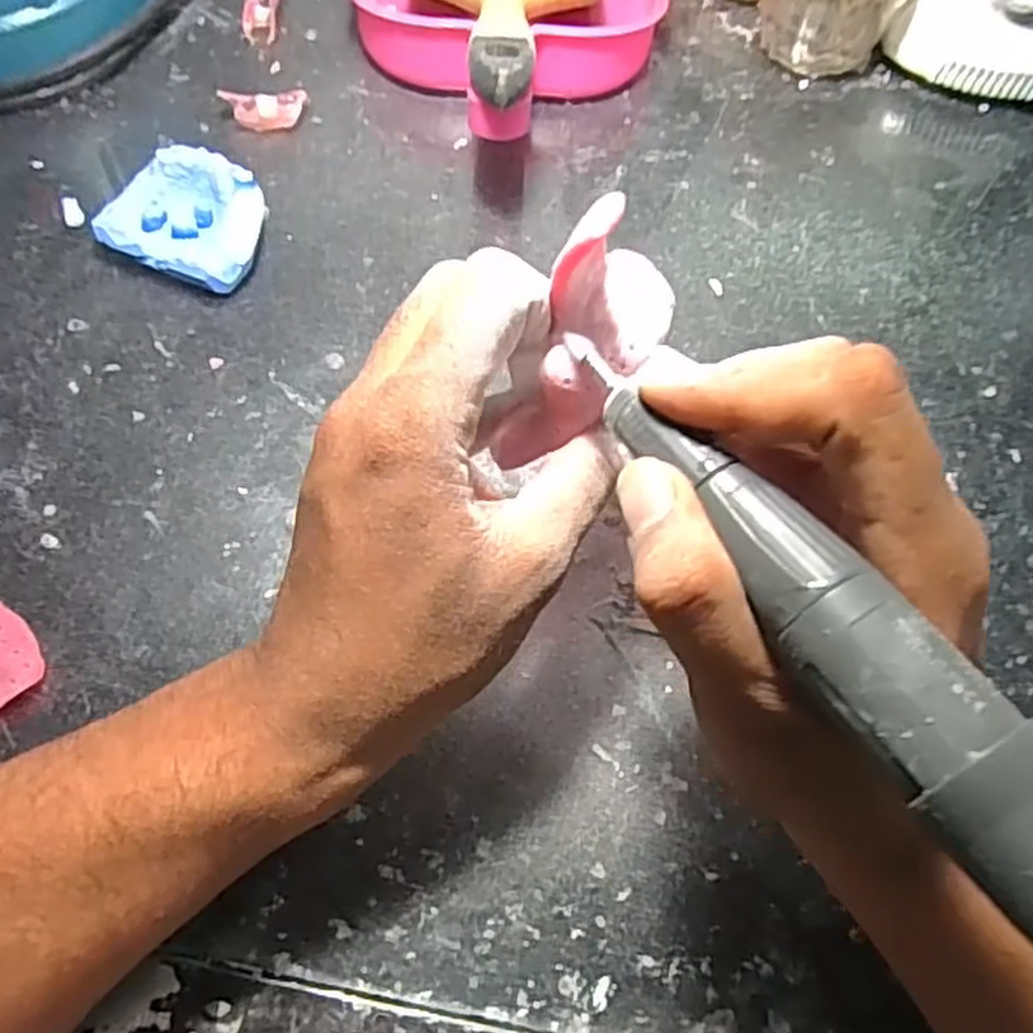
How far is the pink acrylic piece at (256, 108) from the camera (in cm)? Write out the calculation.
Edge pixels: (219, 99), (307, 97)
Actual size: about 4.2 cm
Size in pixels = sqrt((307 - 219)^2 + (99 - 97)^2) = 88 px
Focal length: about 840 px
Distance from the camera = focal length * actual size / size in pixels = 840 * 4.2 / 88 = 40.1 cm
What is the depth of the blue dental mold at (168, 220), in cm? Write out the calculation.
Edge pixels: (94, 216), (248, 277)
Actual size: about 7.2 cm
Size in pixels = sqrt((248 - 94)^2 + (277 - 216)^2) = 166 px
Distance from the camera = focal length * actual size / size in pixels = 840 * 7.2 / 166 = 36.4 cm
